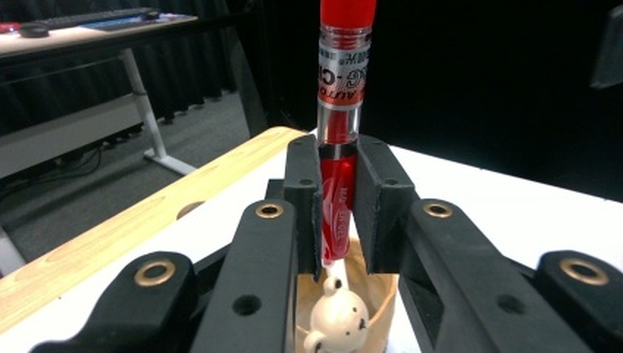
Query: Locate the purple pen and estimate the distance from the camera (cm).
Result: Not visible.
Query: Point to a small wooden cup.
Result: (375,290)
